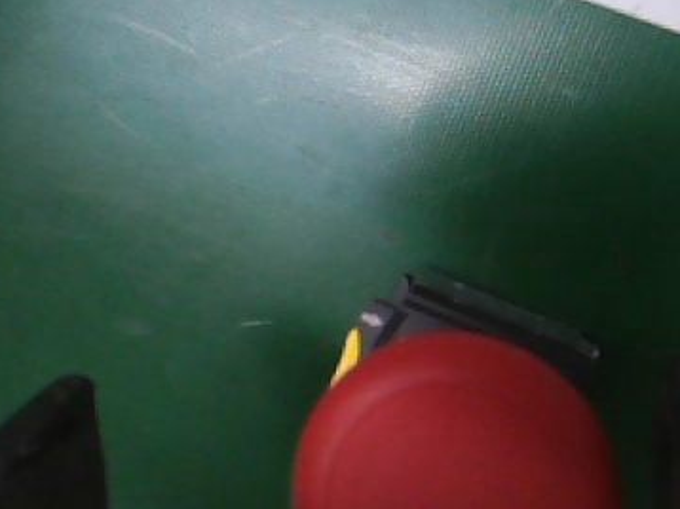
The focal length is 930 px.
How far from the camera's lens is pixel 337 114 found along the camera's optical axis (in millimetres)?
179

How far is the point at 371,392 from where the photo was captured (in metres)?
0.12

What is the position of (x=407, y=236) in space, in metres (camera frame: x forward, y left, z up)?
(0.179, -0.013, 0.003)

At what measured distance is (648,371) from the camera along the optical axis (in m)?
0.17

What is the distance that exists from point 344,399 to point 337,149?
0.07m

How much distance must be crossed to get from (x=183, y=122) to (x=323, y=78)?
0.03 m

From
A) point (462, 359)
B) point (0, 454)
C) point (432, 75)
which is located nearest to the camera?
point (0, 454)

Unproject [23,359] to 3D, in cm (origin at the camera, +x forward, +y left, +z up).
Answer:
(19.4, 6.4, -2.1)

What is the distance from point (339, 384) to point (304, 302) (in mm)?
64

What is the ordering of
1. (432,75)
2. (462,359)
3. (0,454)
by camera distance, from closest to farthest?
(0,454), (462,359), (432,75)

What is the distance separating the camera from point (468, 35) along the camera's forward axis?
6.82 inches

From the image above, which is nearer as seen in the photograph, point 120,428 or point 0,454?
point 0,454

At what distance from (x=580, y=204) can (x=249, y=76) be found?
6.8cm

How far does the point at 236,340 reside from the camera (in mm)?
187

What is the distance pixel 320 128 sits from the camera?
18.0cm

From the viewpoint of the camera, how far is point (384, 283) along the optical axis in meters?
0.18

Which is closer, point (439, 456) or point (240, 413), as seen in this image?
point (439, 456)

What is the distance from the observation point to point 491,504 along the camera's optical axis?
110 mm

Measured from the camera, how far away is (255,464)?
18.8 centimetres

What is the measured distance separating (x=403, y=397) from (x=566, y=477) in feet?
0.07

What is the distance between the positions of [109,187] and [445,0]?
0.08 meters

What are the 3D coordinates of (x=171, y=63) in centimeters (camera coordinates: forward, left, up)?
(18.4, 3.3, 3.8)

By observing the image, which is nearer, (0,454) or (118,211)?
(0,454)
